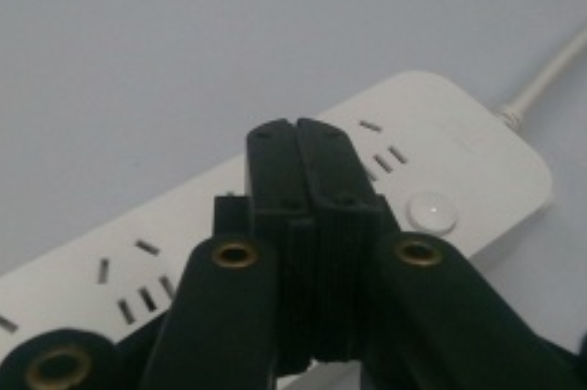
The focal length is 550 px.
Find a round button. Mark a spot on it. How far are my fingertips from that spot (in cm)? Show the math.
Where the fingertips would meet: pixel (276, 162), depth ≈ 11.2 cm
Round button: pixel (432, 210), depth ≈ 16.5 cm
Ahead = object depth - fingertip depth = 16.5 - 11.2 = 5.3 cm
Right of the fingertips ≈ 5.1 cm
Down from the fingertips ≈ 1.8 cm
Total distance = √(ahead² + right² + down²) = √(5.3² + 5.1² + 1.8²) = 7.6 cm
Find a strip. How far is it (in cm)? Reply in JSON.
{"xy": [79, 293], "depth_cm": 15.1}
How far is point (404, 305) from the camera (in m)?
0.06
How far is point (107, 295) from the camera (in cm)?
15.1
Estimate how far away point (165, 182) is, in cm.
21.2
